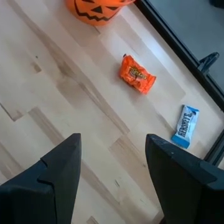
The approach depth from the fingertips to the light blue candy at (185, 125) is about 25.9 cm.
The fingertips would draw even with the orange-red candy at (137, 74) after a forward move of 29.0 cm.
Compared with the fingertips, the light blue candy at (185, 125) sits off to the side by 15.6 cm right.
